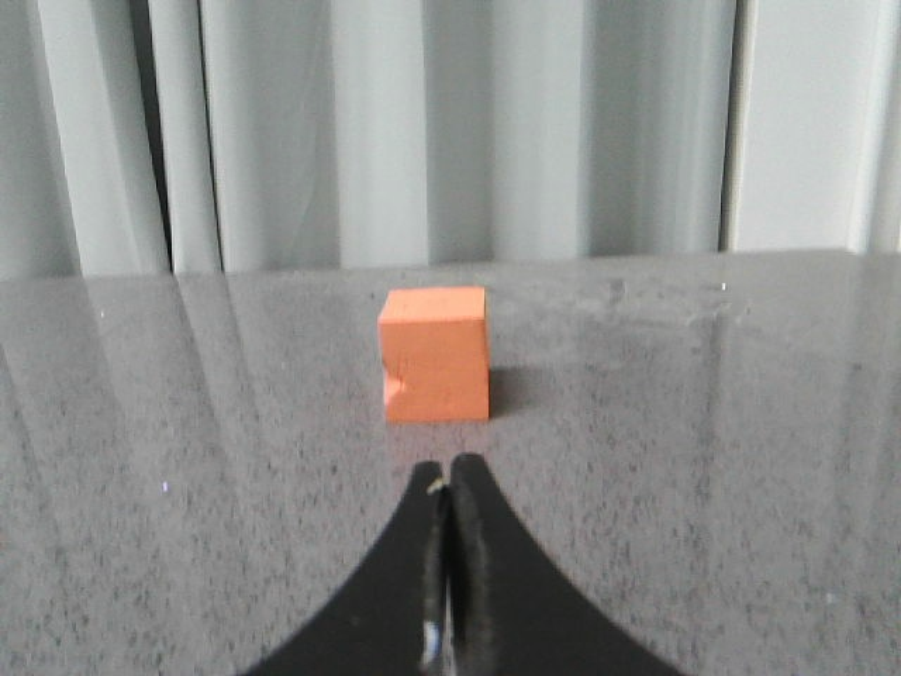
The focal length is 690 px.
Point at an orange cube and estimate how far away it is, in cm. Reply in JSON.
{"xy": [432, 337], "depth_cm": 37.7}
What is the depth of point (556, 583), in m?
0.08
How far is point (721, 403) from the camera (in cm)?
39.7
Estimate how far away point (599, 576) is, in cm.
26.5
